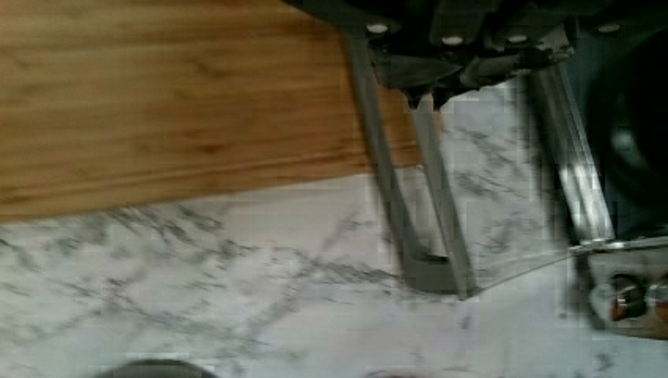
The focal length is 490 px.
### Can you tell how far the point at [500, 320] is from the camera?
46 cm

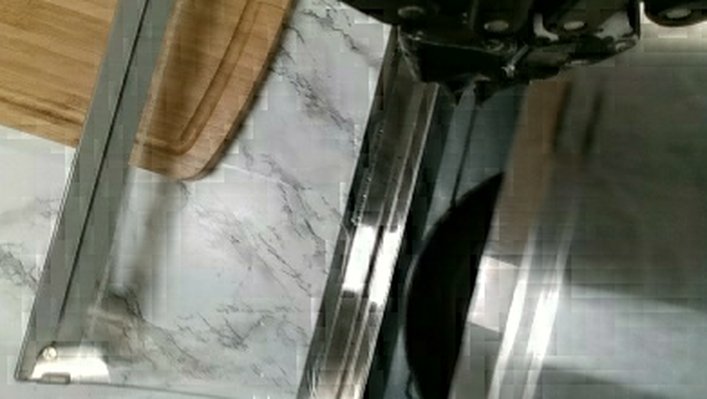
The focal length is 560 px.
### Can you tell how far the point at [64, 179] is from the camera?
38 cm

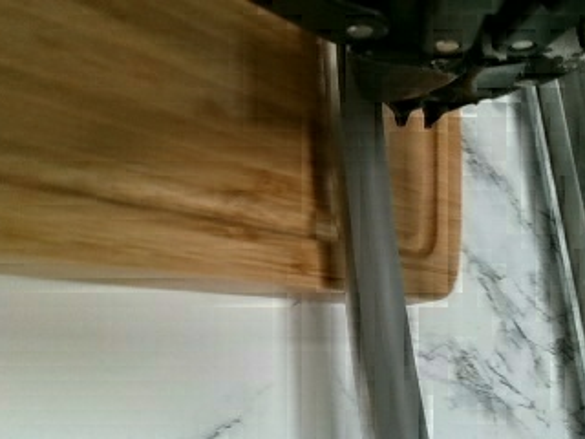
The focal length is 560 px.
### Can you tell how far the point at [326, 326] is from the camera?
19 cm

